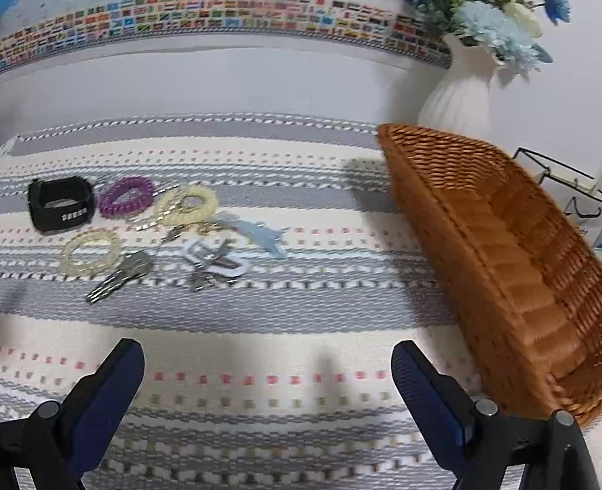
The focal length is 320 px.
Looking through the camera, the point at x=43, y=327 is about 15.5 centimetres away.
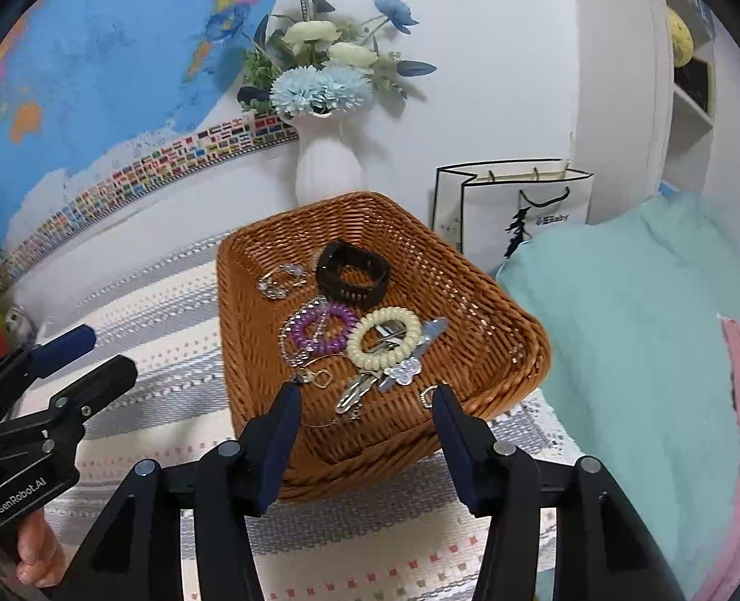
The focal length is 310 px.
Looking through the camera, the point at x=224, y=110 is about 32.9 centimetres away.
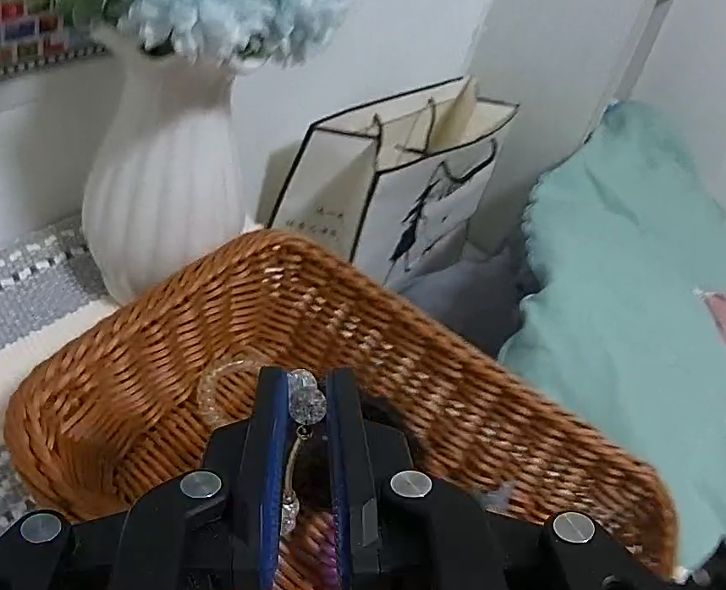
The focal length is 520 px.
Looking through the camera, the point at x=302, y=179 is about 46.9 centimetres away.
